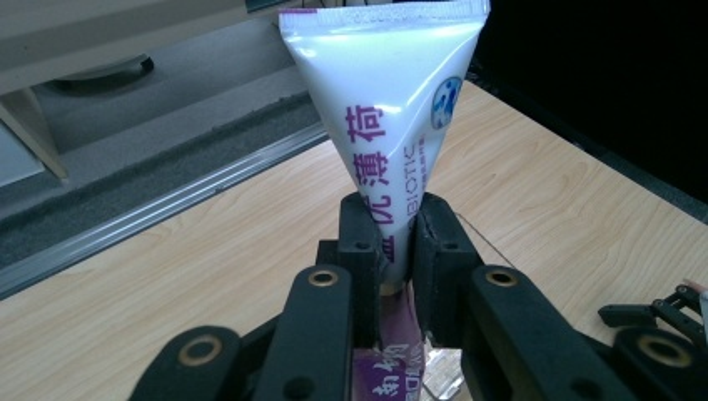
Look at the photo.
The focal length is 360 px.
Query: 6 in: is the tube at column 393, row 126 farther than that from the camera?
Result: nope
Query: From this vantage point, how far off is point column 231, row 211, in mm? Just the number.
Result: 422
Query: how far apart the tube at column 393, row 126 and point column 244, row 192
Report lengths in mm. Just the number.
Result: 387
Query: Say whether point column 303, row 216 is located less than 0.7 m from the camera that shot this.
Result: yep
